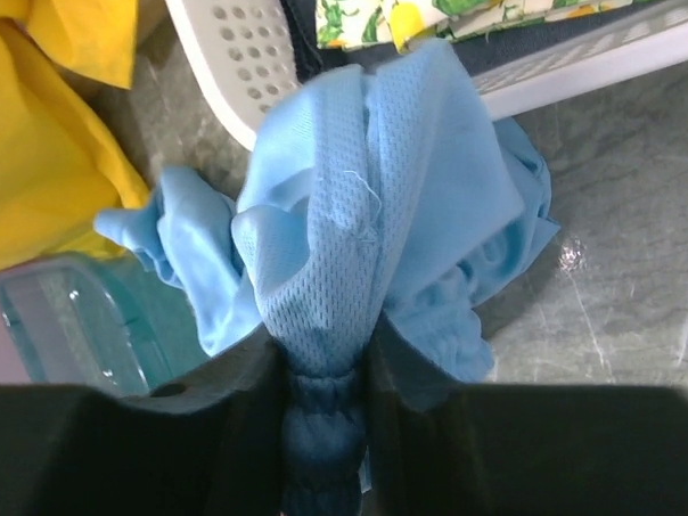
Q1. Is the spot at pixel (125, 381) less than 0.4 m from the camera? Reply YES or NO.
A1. NO.

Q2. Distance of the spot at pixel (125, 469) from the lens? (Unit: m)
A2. About 0.038 m.

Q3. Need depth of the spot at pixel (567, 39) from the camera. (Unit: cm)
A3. About 19.4 cm.

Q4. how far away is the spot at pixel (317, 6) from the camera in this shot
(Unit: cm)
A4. About 24.9 cm.

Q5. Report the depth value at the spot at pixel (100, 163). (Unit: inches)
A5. About 17.2 in.

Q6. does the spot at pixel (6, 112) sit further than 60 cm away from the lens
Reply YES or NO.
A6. NO.

